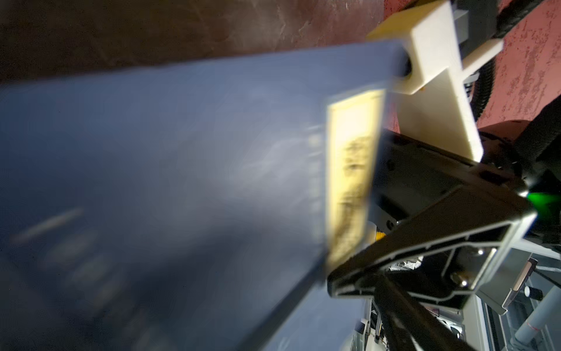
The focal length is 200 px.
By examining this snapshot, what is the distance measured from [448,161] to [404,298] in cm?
8.1

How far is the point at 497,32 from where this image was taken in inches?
3.68

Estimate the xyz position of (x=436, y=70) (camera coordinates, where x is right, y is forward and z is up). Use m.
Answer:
(0.074, 0.092, 0.045)

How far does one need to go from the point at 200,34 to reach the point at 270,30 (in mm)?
58

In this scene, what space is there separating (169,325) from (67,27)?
0.309ft

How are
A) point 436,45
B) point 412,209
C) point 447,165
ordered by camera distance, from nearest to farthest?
point 436,45 → point 447,165 → point 412,209

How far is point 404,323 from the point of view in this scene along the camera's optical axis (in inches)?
2.90

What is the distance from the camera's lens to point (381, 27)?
0.313 feet

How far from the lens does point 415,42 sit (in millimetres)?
85

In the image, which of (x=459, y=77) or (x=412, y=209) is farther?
(x=412, y=209)

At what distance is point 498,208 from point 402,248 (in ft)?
0.14

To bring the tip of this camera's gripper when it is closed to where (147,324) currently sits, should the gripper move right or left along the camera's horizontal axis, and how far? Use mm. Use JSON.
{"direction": "left", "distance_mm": 41}

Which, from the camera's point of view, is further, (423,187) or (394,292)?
(423,187)

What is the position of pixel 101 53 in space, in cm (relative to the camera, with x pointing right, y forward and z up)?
(-5.8, 6.4, 3.7)

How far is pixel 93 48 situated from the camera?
0.06m

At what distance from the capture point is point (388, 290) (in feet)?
0.28

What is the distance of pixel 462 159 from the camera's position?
0.366ft

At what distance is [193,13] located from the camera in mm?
87

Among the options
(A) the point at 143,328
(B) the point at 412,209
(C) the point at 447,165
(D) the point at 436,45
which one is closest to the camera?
(A) the point at 143,328

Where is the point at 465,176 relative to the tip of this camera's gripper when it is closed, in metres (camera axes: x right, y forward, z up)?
(0.098, 0.008, 0.050)

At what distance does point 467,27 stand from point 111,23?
14.2 centimetres

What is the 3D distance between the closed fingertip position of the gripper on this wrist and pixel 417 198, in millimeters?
102

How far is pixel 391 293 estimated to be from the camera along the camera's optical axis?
8.2cm

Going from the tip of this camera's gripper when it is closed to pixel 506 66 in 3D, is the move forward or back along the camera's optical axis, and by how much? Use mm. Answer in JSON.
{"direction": "forward", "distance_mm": 332}

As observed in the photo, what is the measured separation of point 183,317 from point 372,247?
85mm

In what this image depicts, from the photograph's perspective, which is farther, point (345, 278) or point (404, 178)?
point (404, 178)

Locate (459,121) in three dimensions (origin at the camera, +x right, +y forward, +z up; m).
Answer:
(0.095, 0.104, 0.026)
